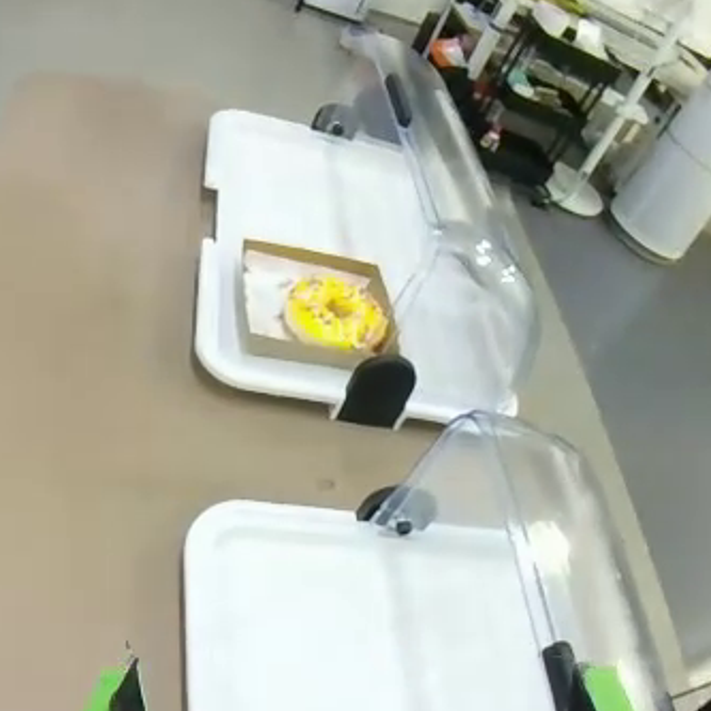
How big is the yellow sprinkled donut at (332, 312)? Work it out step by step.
Actual size ~ 9.5 cm
Edges: (286, 304), (387, 321)
Size in pixels = sqrt((387 - 286)**2 + (321 - 304)**2) = 102 px
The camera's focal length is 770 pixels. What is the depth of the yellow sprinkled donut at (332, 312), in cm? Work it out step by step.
Distance from the camera = focal length * actual size / size in pixels = 770 * 9.5 / 102 = 71.7 cm
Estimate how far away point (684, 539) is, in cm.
212.8
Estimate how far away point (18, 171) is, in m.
0.716
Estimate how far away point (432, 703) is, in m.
0.523
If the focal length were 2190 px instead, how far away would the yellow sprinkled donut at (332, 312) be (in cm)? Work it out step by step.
Distance from the camera = focal length * actual size / size in pixels = 2190 * 9.5 / 102 = 204.0 cm
